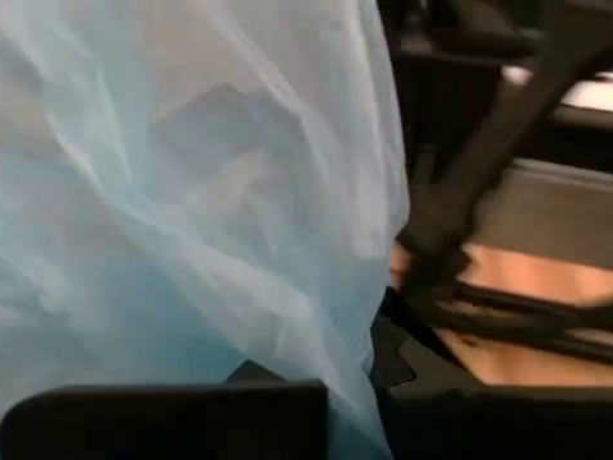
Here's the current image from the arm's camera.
(1) distance from camera to pixel (585, 307) (cm)? Number only.
Solution: 54.3
(2) In terms of depth, which comes first from the camera: pixel (130, 431) or pixel (520, 298)?
Solution: pixel (130, 431)
(3) Compute the depth difference, pixel (514, 378) minus pixel (259, 406). Answer in cm. Number only.
Solution: 45.2
(4) In this picture, how far from the camera is pixel (566, 313) (cm)? Number only.
Solution: 54.3
(5) Guess how far pixel (489, 306) is from the lens. Answer in cm. Number only.
Solution: 55.9
